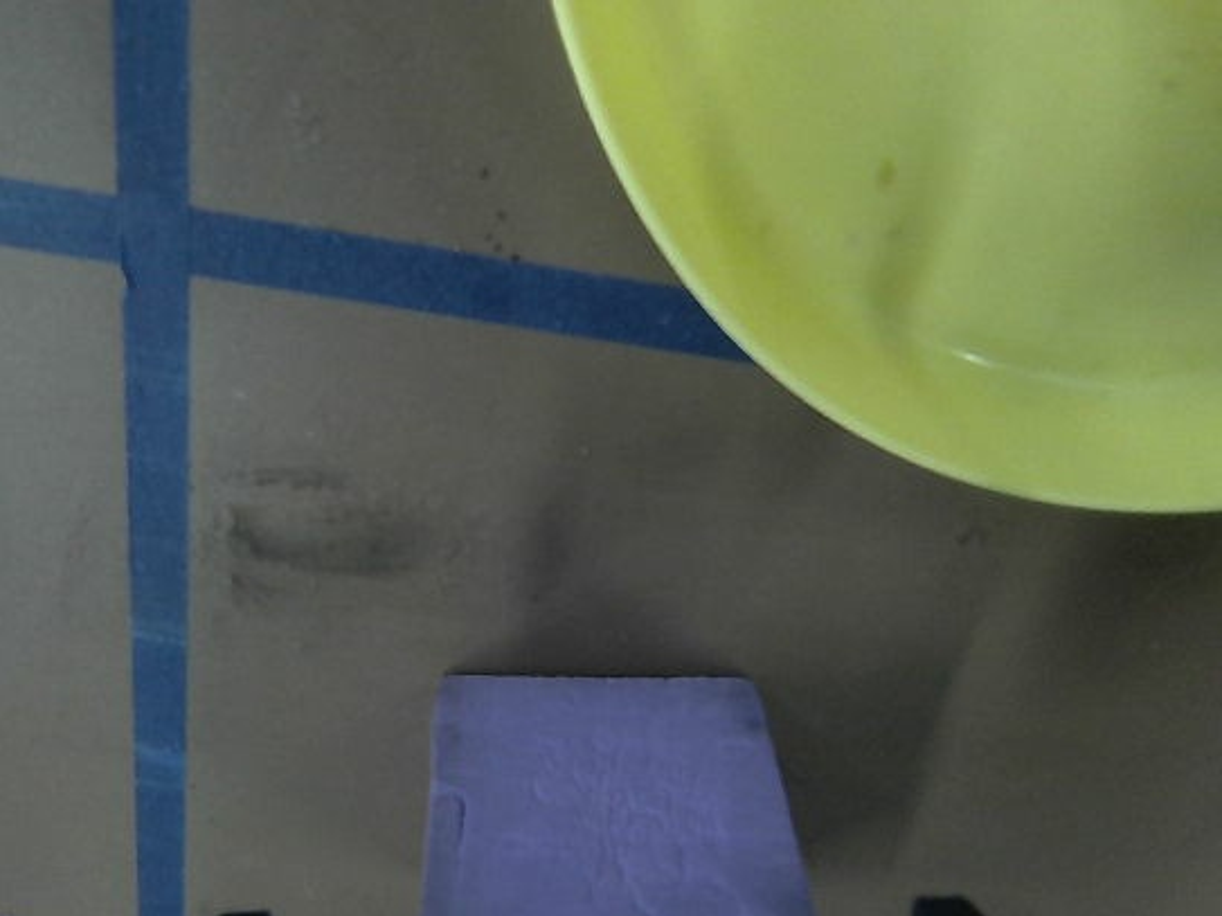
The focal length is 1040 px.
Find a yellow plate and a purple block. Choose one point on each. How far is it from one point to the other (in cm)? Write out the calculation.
Yellow plate: at (953, 203), depth ≈ 14.4 cm
Purple block: at (615, 854), depth ≈ 15.6 cm
Offset across the image ≈ 10.4 cm
Depth offset = 15.6 - 14.4 = 1.2 cm
Distance = √(offset across the image² + depth offset²) = √(10.4² + 1.2²) = 10.5 cm
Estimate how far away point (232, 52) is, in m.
0.140
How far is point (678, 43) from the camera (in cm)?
13.2
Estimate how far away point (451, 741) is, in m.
0.179
